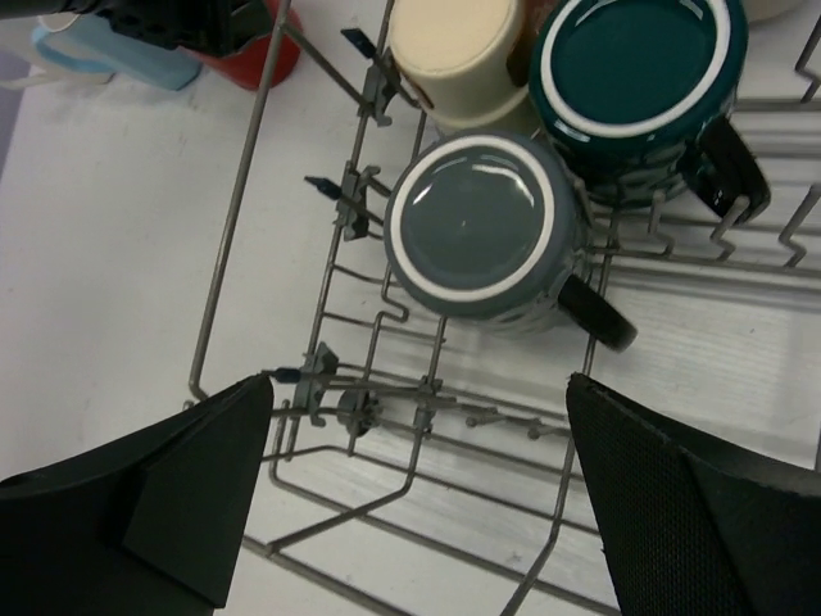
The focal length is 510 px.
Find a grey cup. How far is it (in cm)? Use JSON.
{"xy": [472, 238], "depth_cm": 20.9}
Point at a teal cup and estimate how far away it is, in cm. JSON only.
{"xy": [636, 63], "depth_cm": 19.7}
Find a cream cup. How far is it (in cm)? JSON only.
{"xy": [454, 45], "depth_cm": 22.9}
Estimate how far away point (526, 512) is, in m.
0.315
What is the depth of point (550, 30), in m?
0.210
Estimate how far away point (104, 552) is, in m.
0.074
